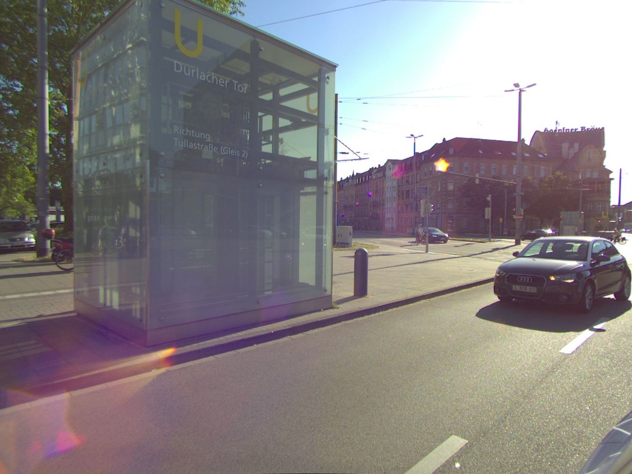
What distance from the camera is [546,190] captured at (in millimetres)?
73537

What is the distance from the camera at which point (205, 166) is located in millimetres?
5105

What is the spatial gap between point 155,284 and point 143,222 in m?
0.72

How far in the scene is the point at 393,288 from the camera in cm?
912

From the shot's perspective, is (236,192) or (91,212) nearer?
(236,192)

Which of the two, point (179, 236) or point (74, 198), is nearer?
point (179, 236)

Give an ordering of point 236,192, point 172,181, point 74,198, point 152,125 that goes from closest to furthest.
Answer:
1. point 152,125
2. point 172,181
3. point 236,192
4. point 74,198

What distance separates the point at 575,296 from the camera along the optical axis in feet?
23.8

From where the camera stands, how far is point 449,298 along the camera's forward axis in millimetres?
8483

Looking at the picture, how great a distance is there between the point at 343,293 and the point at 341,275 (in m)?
3.29

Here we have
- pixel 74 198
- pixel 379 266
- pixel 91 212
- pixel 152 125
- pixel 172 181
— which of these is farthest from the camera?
pixel 379 266

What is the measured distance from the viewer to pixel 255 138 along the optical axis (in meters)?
5.68

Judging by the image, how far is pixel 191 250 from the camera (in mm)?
4987

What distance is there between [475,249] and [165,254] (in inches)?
1047

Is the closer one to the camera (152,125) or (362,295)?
(152,125)

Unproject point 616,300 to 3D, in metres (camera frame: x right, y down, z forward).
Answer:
(6.48, 1.32, 8.57)

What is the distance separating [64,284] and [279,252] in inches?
256

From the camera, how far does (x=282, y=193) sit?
613 centimetres

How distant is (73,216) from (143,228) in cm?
262

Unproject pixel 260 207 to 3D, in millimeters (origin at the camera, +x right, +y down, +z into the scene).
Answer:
(-824, -417, 5794)

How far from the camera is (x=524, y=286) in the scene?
7.76 m

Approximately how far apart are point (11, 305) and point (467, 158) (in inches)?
3229

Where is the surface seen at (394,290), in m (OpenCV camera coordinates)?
(1.76, 1.17, 8.90)
